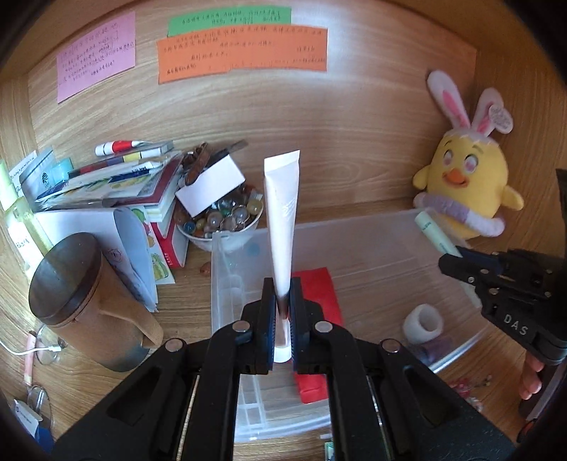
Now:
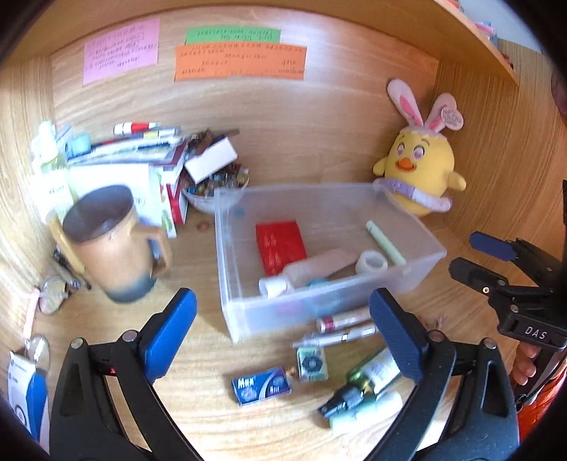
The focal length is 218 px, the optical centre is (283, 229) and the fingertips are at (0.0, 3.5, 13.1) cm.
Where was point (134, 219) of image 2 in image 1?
[100, 292]
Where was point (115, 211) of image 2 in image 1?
[74, 287]
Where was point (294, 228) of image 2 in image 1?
[324, 278]
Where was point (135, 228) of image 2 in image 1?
[105, 302]
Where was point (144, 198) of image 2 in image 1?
[119, 251]
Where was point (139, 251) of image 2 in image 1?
[116, 329]
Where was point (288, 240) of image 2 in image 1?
[318, 296]
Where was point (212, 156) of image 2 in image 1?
[210, 182]
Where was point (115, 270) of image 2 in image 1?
[92, 347]
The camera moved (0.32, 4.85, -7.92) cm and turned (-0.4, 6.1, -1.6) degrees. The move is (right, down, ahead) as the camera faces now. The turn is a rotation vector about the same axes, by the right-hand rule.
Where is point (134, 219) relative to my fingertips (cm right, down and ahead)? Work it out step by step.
In image 1: (100, 292)
Lens distortion: too large to triangulate
Estimated depth ≈ 17.9 cm
Right of the camera ≈ -14.8 cm
Down from the camera ≈ -1.0 cm
From the fingertips = (right, down, depth) − fingertips = (-14.8, -1.0, 17.9) − (0.0, 3.5, 13.1) = (-14.8, -4.5, 4.8) cm
Would the fingertips close on that exact spot? no
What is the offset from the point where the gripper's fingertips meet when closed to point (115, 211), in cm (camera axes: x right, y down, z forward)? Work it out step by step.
In image 1: (74, 287)
Lens distortion: too large to triangulate
Estimated depth ≈ 15.7 cm
Right of the camera ≈ -15.5 cm
Down from the camera ≈ -1.6 cm
From the fingertips = (right, down, depth) − fingertips = (-15.5, -1.6, 15.7) − (0.0, 3.5, 13.1) = (-15.5, -5.1, 2.6) cm
Would the fingertips close on that exact spot? no
